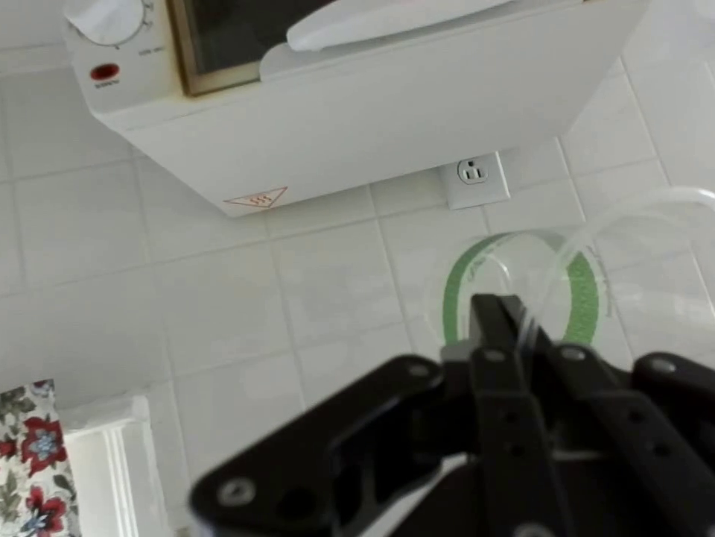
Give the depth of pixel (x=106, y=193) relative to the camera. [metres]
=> 0.556 m
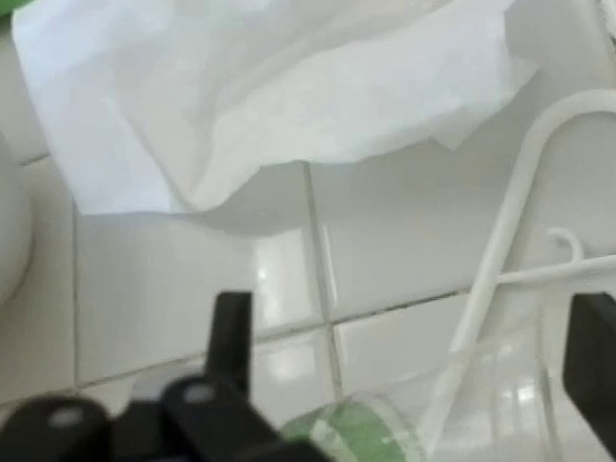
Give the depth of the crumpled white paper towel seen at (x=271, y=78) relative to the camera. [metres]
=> 0.324 m
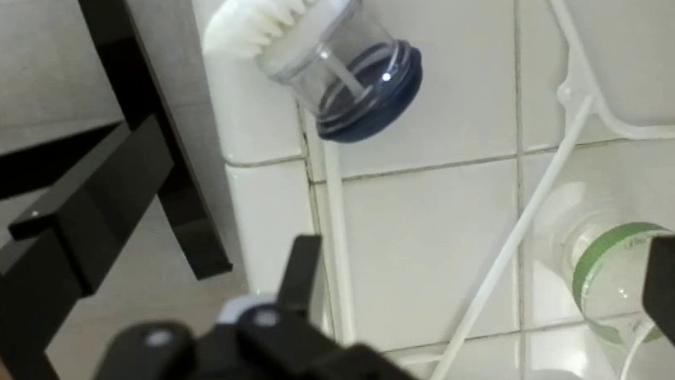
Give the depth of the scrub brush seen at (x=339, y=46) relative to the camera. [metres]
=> 0.253 m
